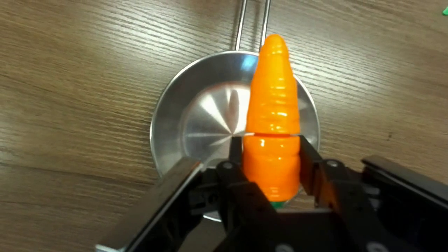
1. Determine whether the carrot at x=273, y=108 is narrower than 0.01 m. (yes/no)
no
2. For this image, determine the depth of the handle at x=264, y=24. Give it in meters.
0.236 m
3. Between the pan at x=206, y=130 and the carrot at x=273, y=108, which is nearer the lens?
the carrot
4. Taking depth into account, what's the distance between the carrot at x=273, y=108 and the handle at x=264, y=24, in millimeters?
126 mm
